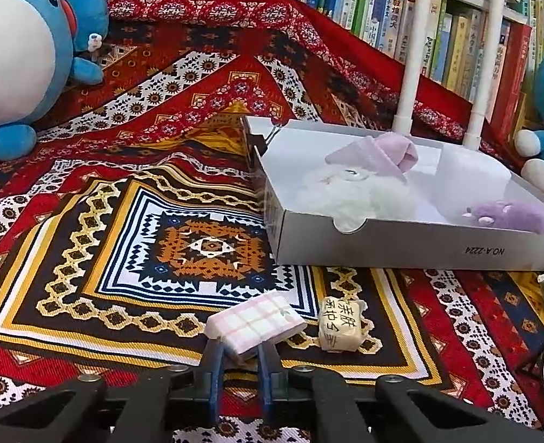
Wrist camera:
1. What's the depth to point (232, 286) in mm? Format: JSON
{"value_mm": 211}
2. What distance is point (491, 284) from the camera at in mm? Format: JSON
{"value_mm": 252}
3. Estimate how far from the lens point (476, 322) is. I need it in mm. Format: JSON
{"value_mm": 214}
4. Report the depth value at point (17, 312). I need it in mm. Format: JSON
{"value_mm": 166}
5. Say the depth of point (322, 5). I need it in mm. Format: JSON
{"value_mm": 436}
